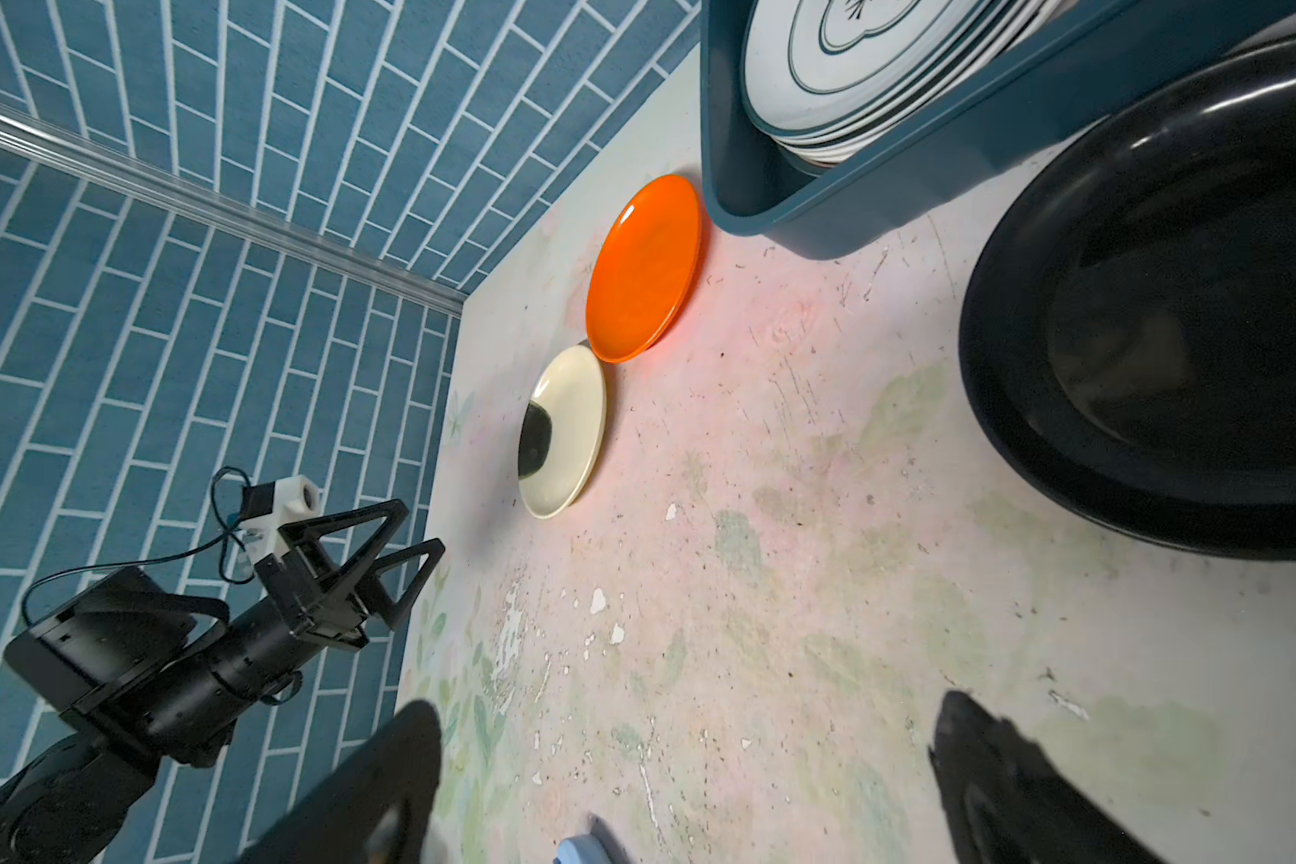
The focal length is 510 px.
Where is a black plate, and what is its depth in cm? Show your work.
Position in the image: (1180, 314)
Opposite edges: (1178, 81), (1178, 546)
Size in pixels = 546 - 81 = 465 px
Actual size ~ 14.6 cm
Distance = focal length * actual size / size in pixels = 510 * 14.6 / 465 = 16.0 cm
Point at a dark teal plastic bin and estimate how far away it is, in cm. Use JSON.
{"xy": [1185, 2], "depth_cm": 15.2}
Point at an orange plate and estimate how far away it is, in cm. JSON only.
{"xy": [647, 263], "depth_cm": 44.2}
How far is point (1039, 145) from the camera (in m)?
0.211
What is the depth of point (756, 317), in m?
0.333
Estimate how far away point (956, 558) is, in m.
0.213
